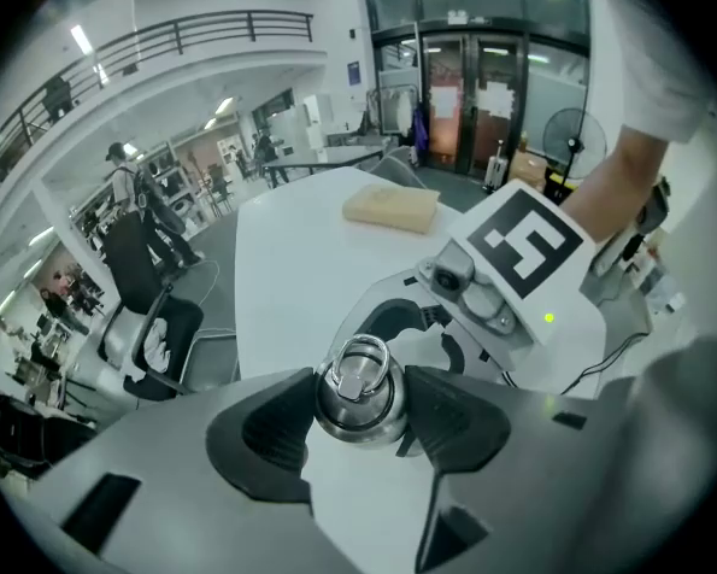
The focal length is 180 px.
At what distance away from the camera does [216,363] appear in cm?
111.5

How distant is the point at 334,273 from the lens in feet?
1.339

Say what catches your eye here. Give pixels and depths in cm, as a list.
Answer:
- tan block (391, 209): 48.8 cm
- steel lid (354, 385): 8.3 cm

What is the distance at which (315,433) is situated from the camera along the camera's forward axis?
207 millimetres

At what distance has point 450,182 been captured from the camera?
9.437 ft

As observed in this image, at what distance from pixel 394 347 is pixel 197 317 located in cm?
107.2

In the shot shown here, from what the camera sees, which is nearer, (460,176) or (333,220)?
(333,220)

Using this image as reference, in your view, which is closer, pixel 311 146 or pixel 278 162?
pixel 278 162

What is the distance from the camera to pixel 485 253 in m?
0.102

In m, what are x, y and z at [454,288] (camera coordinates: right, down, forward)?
(0.068, 0.002, 0.120)

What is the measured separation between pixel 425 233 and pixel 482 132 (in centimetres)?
384.2

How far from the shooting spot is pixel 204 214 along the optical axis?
2.946 metres

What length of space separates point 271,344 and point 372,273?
9.87 inches

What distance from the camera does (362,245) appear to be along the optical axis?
1.519 feet

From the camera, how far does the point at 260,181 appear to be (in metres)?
3.792

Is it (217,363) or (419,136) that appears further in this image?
(419,136)

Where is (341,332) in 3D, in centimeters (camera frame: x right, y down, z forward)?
(-1.6, 4.4, 17.2)

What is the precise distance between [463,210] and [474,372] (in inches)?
108.01
